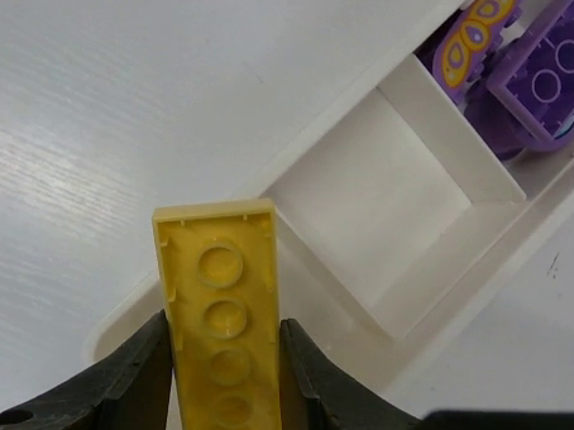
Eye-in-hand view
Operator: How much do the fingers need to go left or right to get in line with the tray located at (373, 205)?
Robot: 0.068 metres to the right
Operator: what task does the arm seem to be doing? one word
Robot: Sorting
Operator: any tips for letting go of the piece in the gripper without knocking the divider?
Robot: Lower it fully into an open compartment, clear of the divider, before opening the fingers.
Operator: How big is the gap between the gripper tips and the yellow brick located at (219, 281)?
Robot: 0.023 metres
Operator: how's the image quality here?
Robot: A bit soft and grainy
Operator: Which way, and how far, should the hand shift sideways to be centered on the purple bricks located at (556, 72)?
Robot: 0.129 metres to the right
